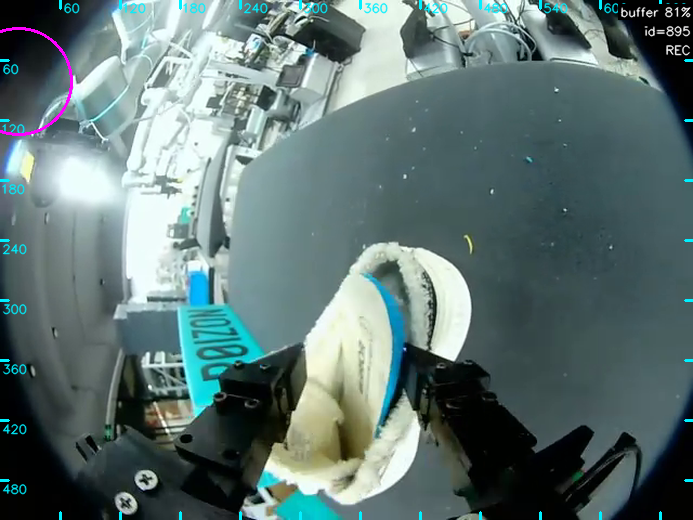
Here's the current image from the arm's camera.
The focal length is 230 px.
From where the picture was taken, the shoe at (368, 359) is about 4.3 inches away.
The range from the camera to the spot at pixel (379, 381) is 4.0 inches.
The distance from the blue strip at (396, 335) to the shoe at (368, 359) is 0.8 inches.
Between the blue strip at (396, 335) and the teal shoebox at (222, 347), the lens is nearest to the blue strip.
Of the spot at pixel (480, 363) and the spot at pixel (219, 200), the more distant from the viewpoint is the spot at pixel (219, 200).
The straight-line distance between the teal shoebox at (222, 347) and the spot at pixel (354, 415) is 14.1 inches.
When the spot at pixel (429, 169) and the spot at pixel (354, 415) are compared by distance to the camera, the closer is the spot at pixel (354, 415).
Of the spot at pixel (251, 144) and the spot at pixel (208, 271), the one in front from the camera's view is the spot at pixel (208, 271).
